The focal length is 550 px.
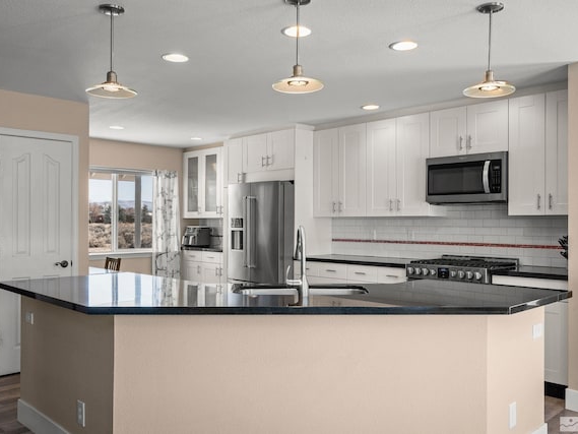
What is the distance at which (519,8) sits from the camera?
2769 mm

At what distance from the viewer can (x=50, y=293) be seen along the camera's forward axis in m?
2.80

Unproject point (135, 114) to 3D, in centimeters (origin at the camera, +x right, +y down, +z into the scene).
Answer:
(-154, -103, 553)

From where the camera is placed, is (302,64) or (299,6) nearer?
(299,6)

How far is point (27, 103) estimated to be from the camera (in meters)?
4.76

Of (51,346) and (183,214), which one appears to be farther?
(183,214)

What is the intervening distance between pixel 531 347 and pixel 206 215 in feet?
17.6

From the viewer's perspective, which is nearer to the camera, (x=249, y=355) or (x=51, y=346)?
(x=249, y=355)

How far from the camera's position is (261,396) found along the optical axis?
8.31ft

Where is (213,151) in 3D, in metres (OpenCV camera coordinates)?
(-1.02, -0.88, 7.46)

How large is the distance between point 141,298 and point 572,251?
9.44 feet

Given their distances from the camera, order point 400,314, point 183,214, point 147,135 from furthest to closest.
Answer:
1. point 183,214
2. point 147,135
3. point 400,314

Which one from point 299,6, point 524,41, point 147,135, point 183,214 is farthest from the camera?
point 183,214

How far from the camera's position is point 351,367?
2.51 metres

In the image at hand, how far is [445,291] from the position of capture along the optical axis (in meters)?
2.75

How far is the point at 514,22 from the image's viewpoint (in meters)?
2.97

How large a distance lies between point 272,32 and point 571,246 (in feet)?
8.09

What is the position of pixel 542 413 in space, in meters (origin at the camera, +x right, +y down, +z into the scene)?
(1.42, 1.09, 3.04)

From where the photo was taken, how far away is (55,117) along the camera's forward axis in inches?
194

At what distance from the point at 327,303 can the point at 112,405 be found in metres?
1.11

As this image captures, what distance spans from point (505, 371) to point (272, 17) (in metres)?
2.15

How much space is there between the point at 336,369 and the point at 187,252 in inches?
219

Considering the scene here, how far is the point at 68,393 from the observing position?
117 inches
